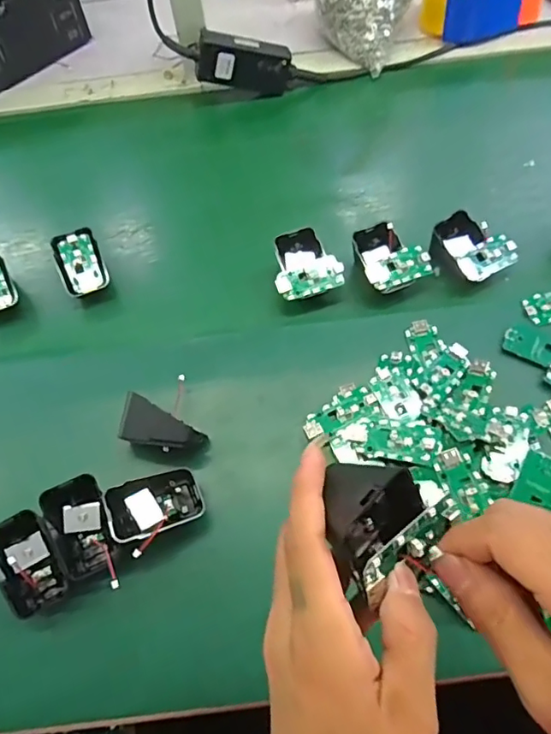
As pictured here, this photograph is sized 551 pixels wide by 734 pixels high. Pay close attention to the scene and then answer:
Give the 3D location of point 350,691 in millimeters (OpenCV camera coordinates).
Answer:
(26, 114, 185)

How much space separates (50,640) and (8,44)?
736 mm

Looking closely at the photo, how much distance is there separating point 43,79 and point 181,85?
8.24 inches

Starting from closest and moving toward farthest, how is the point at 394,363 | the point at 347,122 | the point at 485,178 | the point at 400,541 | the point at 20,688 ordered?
the point at 400,541 < the point at 20,688 < the point at 394,363 < the point at 485,178 < the point at 347,122

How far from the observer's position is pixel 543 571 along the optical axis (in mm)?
195

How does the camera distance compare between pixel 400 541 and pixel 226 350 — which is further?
pixel 226 350

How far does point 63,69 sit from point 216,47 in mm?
274

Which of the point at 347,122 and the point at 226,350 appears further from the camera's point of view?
the point at 347,122

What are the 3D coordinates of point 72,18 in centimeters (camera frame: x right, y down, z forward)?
(-29.1, -49.9, 75.8)

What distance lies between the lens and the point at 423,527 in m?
0.234

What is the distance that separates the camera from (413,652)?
206 millimetres

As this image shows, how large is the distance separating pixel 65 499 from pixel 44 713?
0.471ft

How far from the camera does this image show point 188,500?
41.6 centimetres

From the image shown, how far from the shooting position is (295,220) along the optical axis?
0.730 metres

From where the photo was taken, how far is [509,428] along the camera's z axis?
42.7 centimetres

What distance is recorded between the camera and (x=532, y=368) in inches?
18.20

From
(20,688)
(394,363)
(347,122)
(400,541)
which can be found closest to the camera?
(400,541)

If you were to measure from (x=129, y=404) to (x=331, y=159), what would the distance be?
0.465 meters

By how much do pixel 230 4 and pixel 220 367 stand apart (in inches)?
25.20

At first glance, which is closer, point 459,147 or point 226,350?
point 226,350

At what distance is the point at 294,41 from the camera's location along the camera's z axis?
0.801 m

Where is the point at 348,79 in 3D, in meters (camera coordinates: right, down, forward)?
(0.098, -0.384, 0.709)

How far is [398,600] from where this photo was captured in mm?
217
